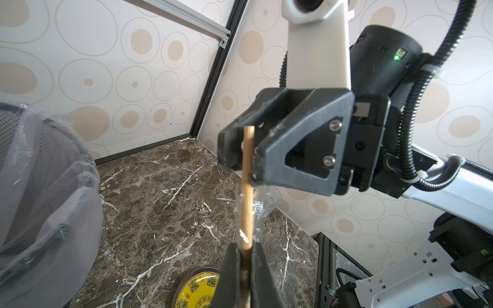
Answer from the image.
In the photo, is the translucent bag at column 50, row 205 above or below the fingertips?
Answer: above
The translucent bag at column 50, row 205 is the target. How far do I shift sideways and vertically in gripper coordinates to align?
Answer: 26 cm to the left, 7 cm down
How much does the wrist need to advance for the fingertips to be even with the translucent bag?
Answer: 11 cm
